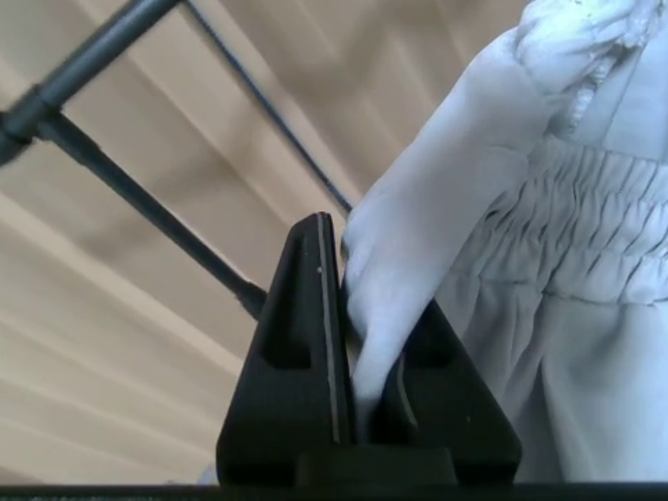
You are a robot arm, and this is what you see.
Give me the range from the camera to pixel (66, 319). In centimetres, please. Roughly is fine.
79 cm
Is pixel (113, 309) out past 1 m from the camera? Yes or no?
no
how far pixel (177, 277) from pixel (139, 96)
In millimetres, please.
326 mm
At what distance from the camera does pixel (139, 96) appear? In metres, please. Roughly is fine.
0.59 m
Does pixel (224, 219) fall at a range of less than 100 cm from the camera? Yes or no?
yes
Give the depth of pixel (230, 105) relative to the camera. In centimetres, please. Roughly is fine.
64 cm
